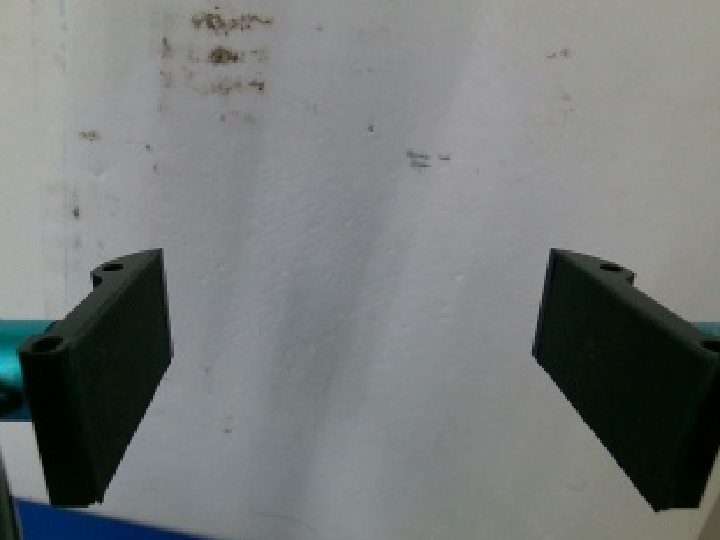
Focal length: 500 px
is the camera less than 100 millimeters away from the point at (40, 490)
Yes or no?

no

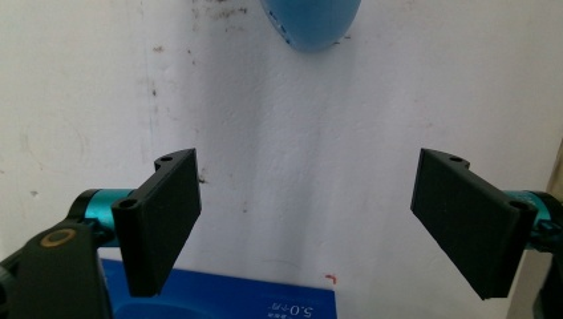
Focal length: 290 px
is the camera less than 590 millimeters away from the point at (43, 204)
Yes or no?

yes

